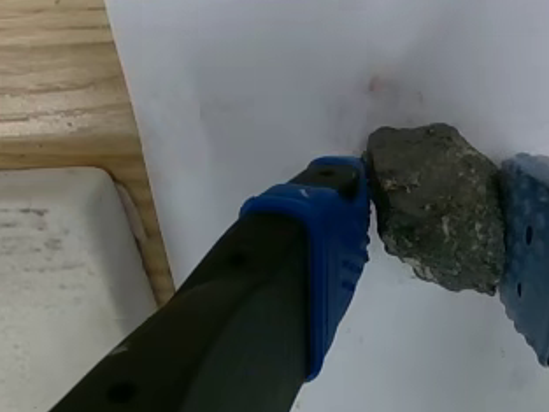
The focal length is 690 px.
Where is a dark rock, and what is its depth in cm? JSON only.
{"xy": [434, 186], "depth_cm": 12.1}
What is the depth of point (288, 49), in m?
0.112
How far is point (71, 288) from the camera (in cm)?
12.4
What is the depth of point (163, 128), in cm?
12.1
